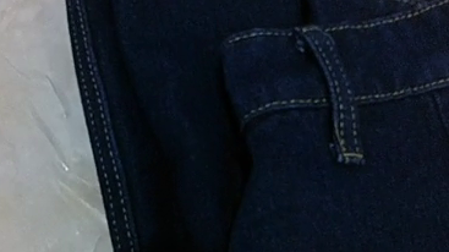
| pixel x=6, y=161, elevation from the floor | 0.0 inches. |
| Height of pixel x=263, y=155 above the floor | 1.2 inches. |
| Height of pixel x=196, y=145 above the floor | 0.7 inches. |
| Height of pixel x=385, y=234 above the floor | 1.3 inches. |
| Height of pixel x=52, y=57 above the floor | 0.0 inches. |
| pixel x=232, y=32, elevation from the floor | 0.7 inches. |
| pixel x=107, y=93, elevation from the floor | 0.7 inches. |
